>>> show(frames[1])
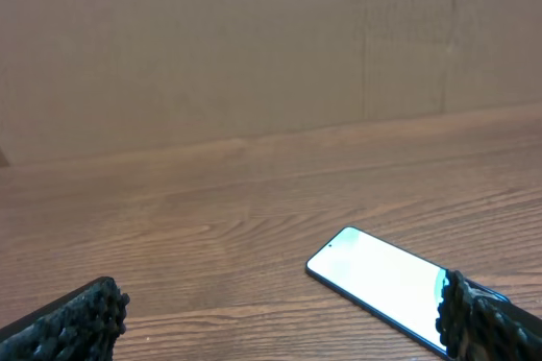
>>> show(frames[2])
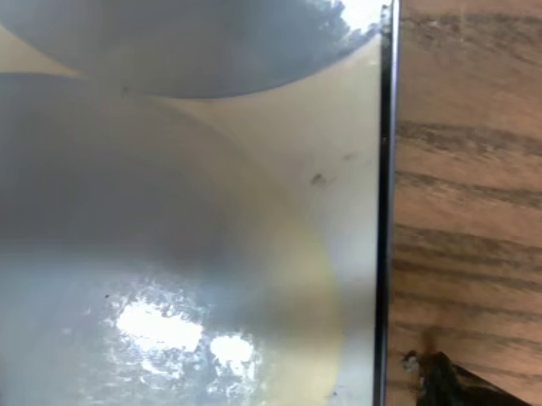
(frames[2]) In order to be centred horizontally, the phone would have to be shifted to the right.
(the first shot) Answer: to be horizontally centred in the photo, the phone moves left.
